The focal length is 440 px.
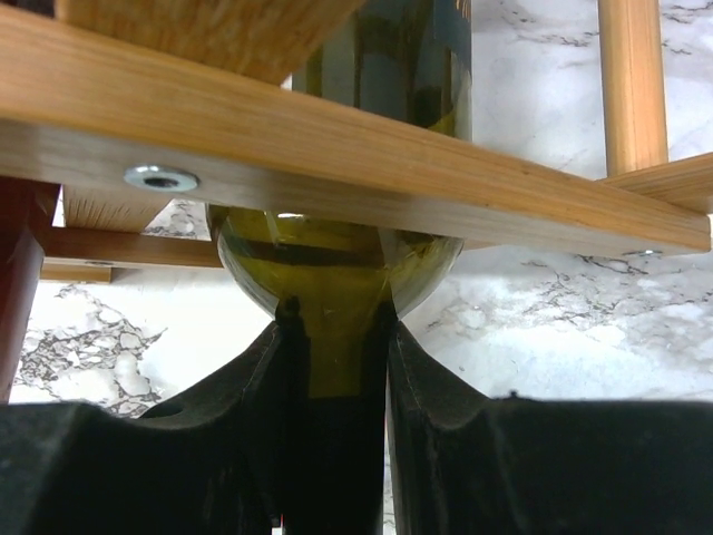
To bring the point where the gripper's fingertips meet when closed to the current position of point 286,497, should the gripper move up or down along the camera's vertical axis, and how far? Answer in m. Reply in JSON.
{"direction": "down", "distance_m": 0.042}

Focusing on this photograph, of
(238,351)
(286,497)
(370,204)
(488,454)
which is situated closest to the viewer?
(488,454)

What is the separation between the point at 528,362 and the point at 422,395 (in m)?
0.12

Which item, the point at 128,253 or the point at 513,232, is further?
the point at 128,253

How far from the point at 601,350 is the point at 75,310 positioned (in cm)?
26.1

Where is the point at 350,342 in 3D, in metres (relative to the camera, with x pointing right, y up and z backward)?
(-0.002, -0.018, -0.112)

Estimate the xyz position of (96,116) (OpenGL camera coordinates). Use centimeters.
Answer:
(-2.6, 1.5, -4.3)

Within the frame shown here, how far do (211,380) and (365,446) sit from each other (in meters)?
0.05

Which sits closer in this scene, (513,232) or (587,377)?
(513,232)

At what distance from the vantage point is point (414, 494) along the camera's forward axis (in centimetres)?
7.9

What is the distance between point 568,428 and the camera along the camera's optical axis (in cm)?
3.3

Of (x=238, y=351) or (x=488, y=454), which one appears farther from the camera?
(x=238, y=351)

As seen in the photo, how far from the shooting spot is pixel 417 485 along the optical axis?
0.244ft

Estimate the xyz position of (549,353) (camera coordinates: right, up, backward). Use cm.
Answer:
(8.0, -3.5, -18.3)

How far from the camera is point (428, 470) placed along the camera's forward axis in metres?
0.06

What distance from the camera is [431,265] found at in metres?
0.11

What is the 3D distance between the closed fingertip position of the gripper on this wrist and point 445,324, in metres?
0.06

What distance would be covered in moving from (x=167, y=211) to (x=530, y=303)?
0.18 metres

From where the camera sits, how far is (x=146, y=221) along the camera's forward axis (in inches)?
4.53

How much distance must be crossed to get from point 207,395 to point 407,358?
45 millimetres

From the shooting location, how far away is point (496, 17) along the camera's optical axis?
0.20 meters

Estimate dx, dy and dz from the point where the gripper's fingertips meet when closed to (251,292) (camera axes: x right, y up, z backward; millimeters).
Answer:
(-23, 14, 33)

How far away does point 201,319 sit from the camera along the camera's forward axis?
21.8 centimetres

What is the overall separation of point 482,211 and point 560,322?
14.0cm

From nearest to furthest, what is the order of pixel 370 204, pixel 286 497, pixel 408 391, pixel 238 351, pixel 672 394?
pixel 370 204 → pixel 408 391 → pixel 286 497 → pixel 672 394 → pixel 238 351

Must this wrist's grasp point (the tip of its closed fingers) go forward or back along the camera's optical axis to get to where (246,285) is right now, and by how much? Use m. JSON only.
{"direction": "back", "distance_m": 0.034}

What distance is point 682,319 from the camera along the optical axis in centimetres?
17.4
